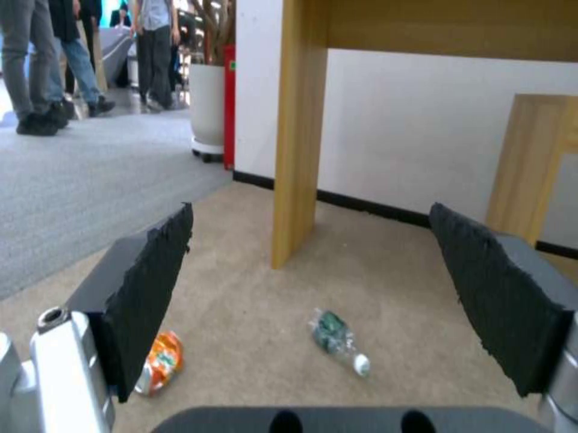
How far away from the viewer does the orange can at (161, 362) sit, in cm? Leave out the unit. 57
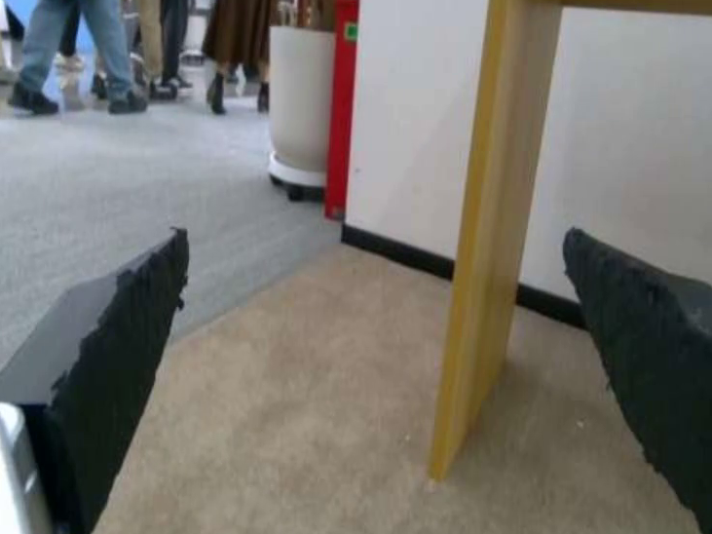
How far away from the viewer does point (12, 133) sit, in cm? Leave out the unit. 210
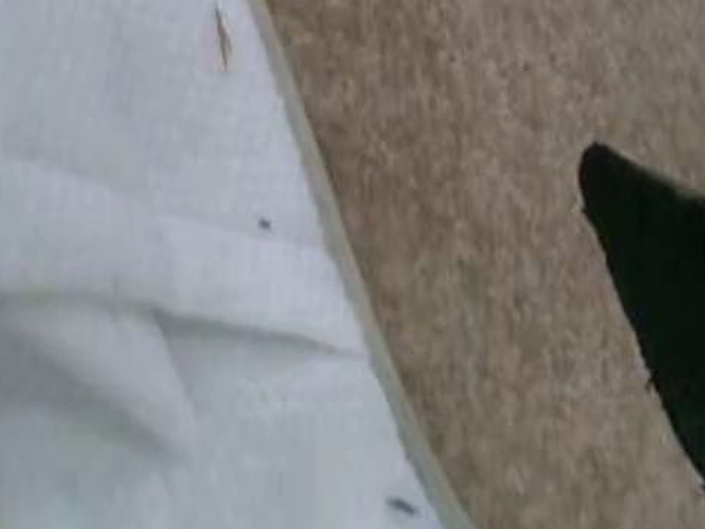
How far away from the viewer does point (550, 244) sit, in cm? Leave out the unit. 23
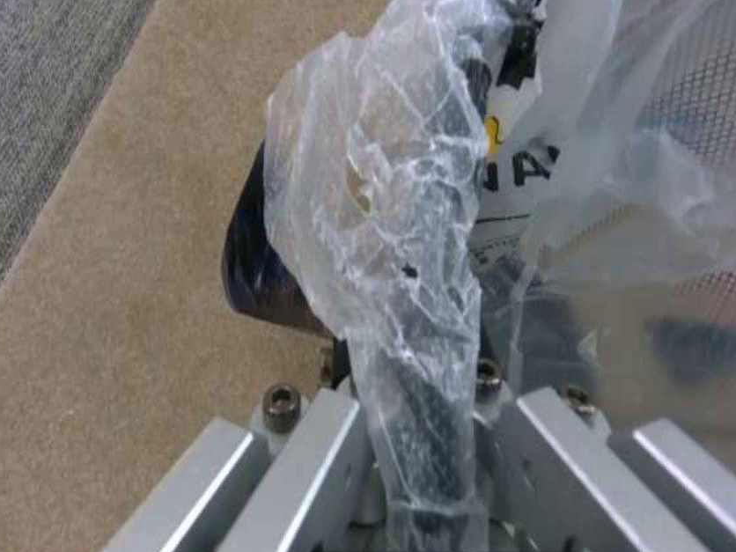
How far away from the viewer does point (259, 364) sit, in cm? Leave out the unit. 40
